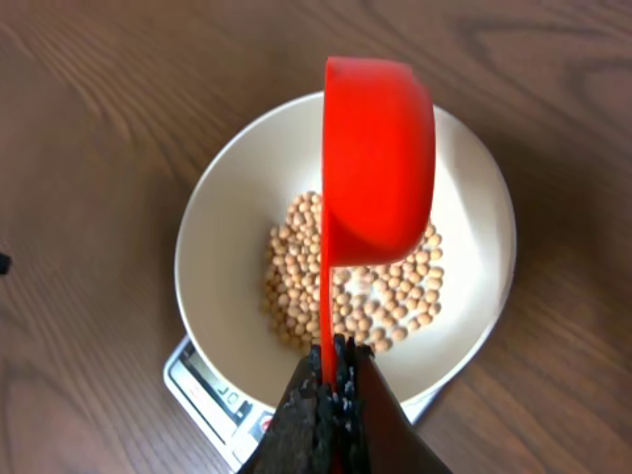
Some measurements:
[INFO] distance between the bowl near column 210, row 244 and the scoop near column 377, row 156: 164 millimeters
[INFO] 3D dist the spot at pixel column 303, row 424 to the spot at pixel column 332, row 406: 8 millimeters
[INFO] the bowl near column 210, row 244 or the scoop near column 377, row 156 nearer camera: the scoop
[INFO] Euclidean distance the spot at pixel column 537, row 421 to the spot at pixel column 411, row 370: 93 millimeters
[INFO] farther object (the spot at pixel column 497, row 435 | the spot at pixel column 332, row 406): the spot at pixel column 497, row 435
